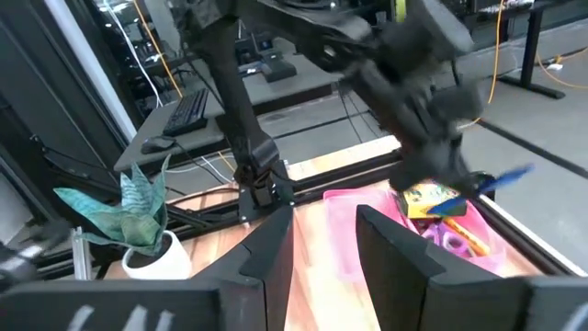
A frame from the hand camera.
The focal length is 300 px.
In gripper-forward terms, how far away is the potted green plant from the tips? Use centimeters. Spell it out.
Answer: Twenty-eight centimetres
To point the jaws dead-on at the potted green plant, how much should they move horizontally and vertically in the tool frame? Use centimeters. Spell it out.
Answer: Twenty-six centimetres to the left; eighteen centimetres down
